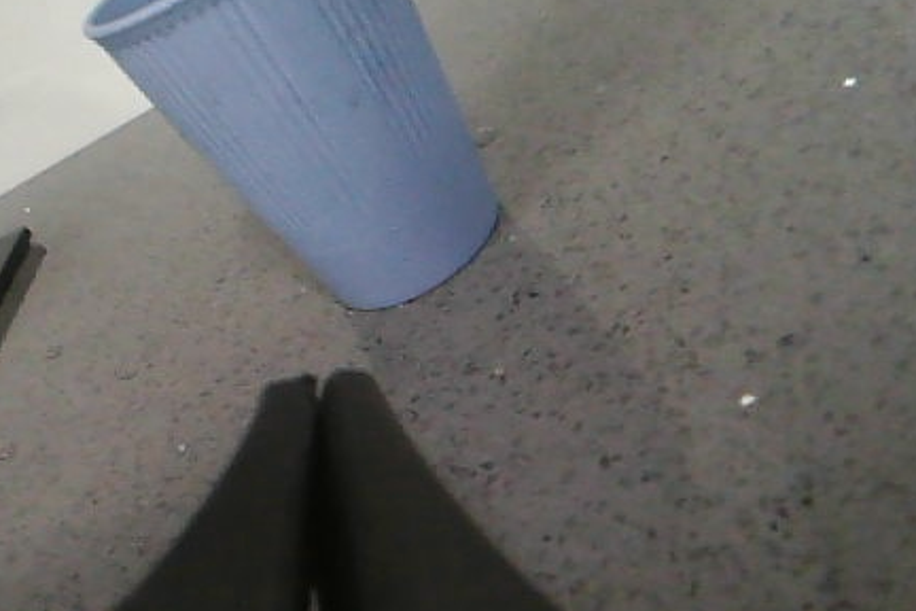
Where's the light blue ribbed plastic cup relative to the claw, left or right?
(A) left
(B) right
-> A
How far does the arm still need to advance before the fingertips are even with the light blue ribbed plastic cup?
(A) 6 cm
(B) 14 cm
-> B
